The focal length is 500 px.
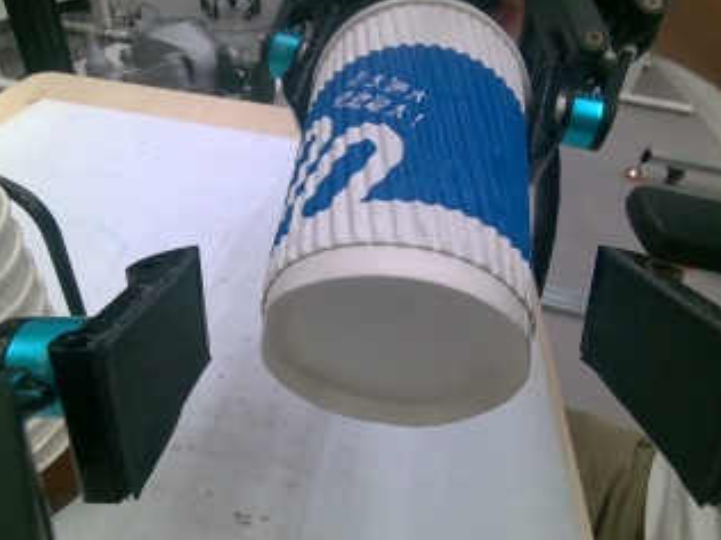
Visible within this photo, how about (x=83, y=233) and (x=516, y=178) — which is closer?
(x=516, y=178)

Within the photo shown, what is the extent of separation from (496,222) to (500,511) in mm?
203

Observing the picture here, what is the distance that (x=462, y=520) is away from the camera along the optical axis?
244 mm

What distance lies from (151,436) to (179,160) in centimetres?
42.8

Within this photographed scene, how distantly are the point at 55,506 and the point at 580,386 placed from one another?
1.137 meters

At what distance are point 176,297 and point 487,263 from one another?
0.188ft

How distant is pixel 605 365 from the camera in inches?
3.89

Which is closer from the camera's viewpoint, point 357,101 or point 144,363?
point 144,363

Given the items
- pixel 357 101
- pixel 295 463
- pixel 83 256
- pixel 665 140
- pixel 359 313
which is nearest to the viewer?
pixel 359 313

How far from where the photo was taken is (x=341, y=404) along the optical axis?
122 mm

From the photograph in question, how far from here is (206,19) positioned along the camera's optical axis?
9.069 feet

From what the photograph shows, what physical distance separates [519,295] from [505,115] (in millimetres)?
47

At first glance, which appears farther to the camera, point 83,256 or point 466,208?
point 83,256

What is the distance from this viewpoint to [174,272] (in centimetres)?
8.8

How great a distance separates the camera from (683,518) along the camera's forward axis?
32.9 centimetres

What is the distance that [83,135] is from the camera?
0.477m

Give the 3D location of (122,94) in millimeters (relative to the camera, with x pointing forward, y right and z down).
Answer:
(568, -278, -205)

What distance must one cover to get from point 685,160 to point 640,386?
2440 mm

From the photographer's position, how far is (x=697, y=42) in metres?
0.288

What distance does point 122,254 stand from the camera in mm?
357

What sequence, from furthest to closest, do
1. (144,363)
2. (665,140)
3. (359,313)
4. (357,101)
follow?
1. (665,140)
2. (357,101)
3. (359,313)
4. (144,363)

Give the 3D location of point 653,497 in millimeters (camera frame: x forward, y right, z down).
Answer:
(354, 208, 162)

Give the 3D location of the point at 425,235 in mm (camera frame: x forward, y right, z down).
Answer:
(92, 12, -6)
